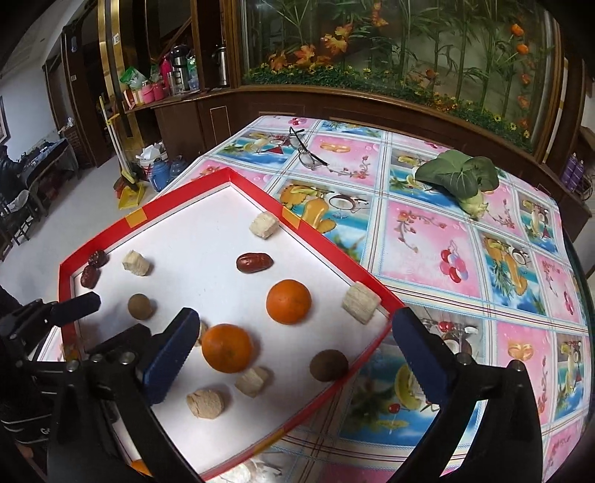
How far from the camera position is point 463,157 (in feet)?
0.83

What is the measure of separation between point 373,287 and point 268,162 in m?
0.25

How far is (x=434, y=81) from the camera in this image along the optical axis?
2.324 ft

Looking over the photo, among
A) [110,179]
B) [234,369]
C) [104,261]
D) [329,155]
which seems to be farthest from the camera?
[110,179]

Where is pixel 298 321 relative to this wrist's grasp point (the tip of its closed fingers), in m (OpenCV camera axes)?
(0.002, 0.020, 0.035)

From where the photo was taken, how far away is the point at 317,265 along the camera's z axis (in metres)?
0.20

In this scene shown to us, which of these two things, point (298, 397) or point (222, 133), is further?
point (222, 133)

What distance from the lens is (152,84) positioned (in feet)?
3.45

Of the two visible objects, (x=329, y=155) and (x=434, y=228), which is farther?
(x=329, y=155)

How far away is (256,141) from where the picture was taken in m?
0.38

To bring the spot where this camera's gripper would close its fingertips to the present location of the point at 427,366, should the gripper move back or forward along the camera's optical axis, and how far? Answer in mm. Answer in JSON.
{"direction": "back", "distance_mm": 63}

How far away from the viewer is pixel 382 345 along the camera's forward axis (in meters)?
0.15

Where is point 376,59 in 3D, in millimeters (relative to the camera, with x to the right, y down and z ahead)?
(379, -869, 754)

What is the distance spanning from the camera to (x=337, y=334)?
6.20 inches

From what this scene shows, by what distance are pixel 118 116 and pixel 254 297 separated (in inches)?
74.20

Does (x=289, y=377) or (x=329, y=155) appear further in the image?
(x=329, y=155)

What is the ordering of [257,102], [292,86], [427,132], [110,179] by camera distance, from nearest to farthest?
[427,132]
[292,86]
[257,102]
[110,179]

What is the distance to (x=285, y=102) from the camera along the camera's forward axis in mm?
1001

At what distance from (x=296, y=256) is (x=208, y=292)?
8.2 cm

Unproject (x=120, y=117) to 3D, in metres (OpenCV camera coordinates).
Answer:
(-1.390, -1.018, 1.207)

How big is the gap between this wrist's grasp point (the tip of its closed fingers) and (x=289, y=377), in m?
0.05

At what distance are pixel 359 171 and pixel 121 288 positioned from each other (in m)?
0.34

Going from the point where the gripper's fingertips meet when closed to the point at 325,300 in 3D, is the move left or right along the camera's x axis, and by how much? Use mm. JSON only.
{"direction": "right", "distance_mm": 23}

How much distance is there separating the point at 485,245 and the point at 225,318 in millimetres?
307

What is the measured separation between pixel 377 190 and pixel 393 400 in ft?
0.82

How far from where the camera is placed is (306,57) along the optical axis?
81.5 cm

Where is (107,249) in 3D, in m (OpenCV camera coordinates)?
(-0.214, 0.005, 0.197)
